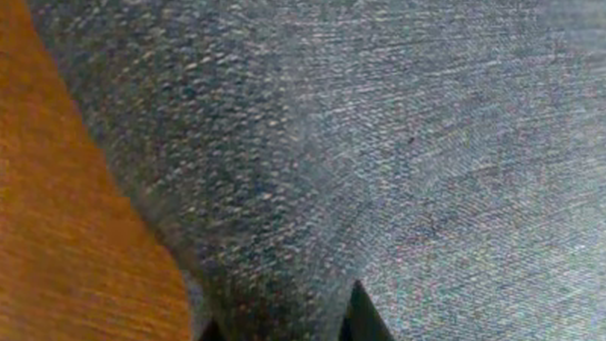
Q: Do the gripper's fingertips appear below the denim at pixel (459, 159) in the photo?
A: yes
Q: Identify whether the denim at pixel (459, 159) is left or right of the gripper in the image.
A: right
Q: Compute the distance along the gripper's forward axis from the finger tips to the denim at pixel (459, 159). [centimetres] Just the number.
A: 8.1
